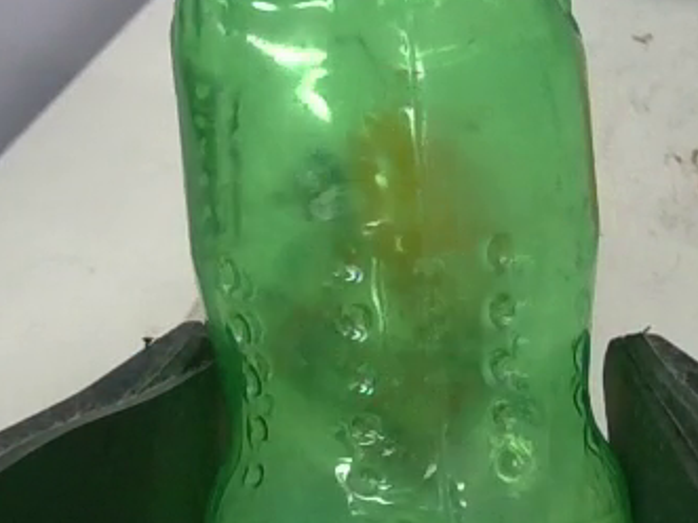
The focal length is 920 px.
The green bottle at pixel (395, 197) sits 0.107 metres from the camera.
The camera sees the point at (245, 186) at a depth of 0.112 metres.
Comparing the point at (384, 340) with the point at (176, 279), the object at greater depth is the point at (176, 279).
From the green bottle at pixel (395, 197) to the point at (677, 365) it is 0.045 metres.
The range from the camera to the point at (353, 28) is 0.110 metres.
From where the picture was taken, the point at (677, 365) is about 0.119 metres away.
